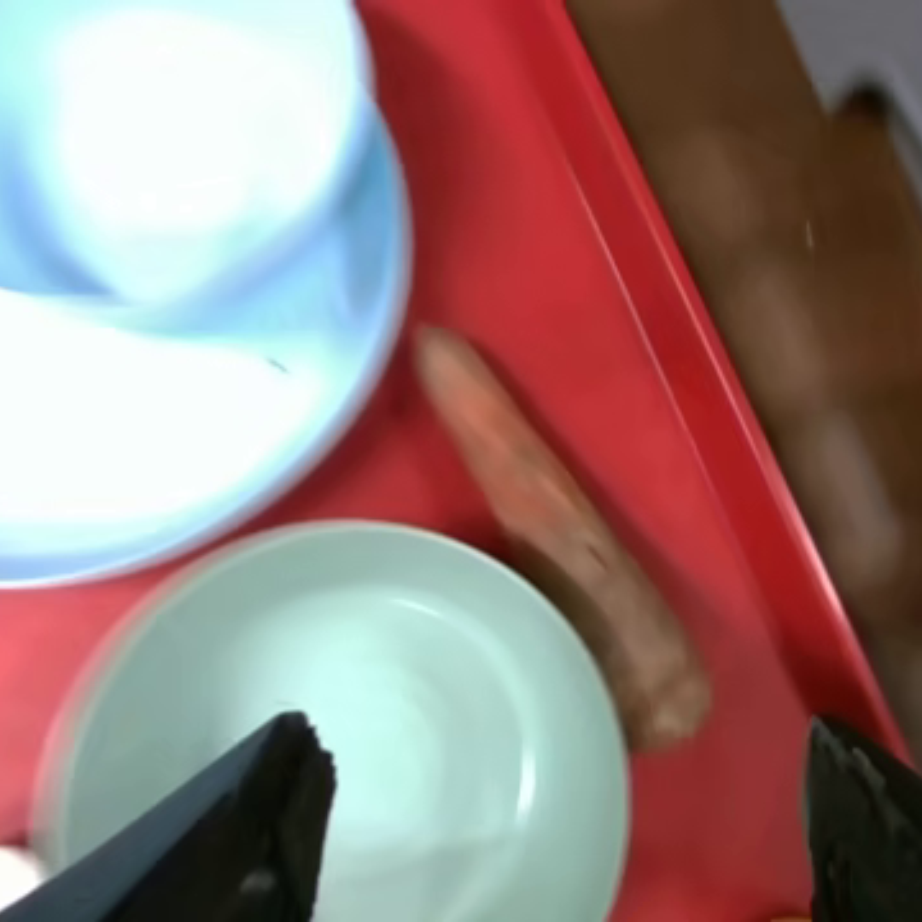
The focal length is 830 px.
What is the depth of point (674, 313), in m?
0.243
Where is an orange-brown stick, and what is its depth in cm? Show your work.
Location: (580, 564)
Edges: (447, 334), (684, 735)
Apparent size = sqrt((684 - 447)^2 + (735 - 334)^2) = 466 px
True size: about 12.2 cm
Depth = focal length * true size / apparent size = 830 * 12.2 / 466 = 21.7 cm
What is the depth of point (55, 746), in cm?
20.9
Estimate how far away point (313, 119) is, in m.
0.225
